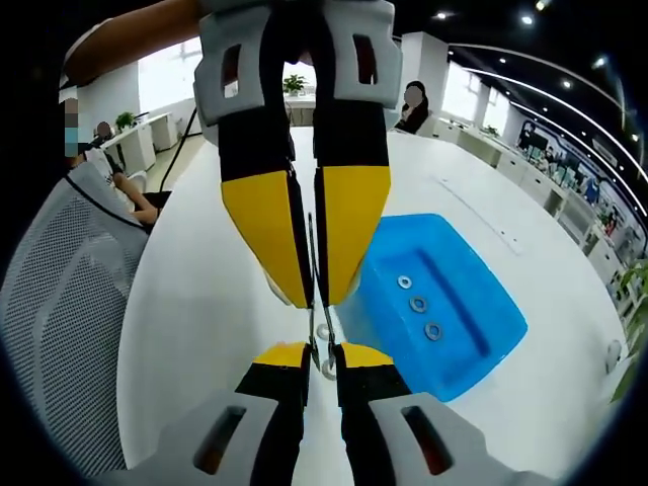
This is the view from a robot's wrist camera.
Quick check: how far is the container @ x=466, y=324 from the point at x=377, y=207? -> ~192 mm
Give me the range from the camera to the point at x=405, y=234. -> ~227 mm
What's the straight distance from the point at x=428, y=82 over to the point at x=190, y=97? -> ~4638 mm
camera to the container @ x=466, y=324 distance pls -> ~174 mm
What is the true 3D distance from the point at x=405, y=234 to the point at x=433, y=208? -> ~164 mm
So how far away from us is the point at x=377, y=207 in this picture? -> ~61 mm
